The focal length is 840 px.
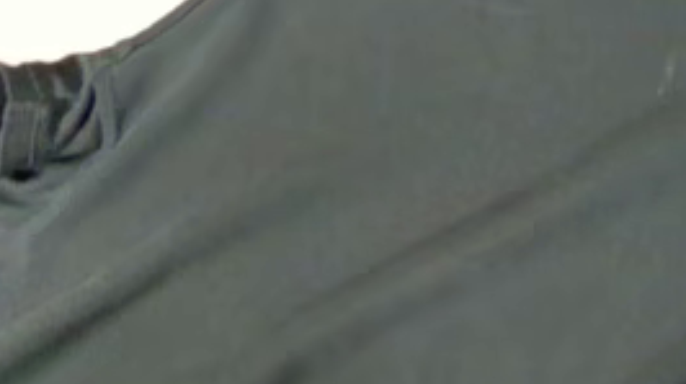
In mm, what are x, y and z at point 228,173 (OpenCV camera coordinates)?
(-53, -8, 405)

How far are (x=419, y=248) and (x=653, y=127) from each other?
106mm

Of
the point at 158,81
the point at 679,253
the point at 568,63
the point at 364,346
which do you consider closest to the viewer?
the point at 679,253

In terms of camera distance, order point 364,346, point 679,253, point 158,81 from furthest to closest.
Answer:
point 158,81 > point 364,346 > point 679,253

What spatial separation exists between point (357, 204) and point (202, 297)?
97mm

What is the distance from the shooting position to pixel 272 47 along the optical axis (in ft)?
1.298

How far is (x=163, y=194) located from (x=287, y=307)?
0.094m

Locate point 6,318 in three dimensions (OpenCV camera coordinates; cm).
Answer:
(-18.7, 7.2, 49.0)

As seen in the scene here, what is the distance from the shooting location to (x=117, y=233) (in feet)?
1.460

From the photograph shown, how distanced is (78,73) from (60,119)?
0.089ft

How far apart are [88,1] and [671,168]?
32.1 cm

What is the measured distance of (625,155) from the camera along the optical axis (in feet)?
0.980

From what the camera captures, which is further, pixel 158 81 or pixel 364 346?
pixel 158 81

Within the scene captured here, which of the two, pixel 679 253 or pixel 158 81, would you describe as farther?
pixel 158 81

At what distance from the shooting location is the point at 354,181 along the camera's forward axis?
1.196 ft

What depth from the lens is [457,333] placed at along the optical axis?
0.332 m

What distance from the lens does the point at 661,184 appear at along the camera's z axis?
11.44 inches

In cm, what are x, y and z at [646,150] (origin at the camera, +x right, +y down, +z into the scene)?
(11.0, -1.5, 29.4)

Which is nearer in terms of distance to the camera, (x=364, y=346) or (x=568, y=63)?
(x=568, y=63)

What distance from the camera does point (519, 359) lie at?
0.316m

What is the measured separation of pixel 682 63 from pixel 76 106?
30.9 cm

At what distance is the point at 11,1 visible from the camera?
50.5 centimetres

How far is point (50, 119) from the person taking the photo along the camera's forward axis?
0.459 metres
